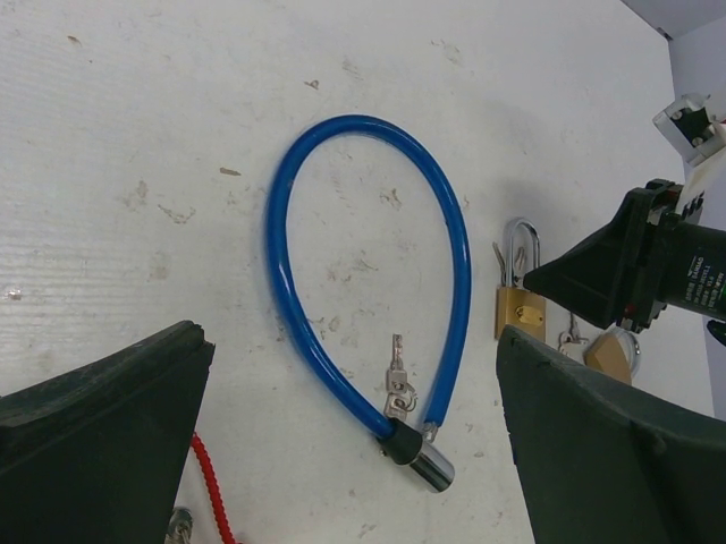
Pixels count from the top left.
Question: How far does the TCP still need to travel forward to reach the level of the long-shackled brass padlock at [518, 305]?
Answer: about 0.166 m

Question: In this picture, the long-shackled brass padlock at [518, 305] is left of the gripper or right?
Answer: right

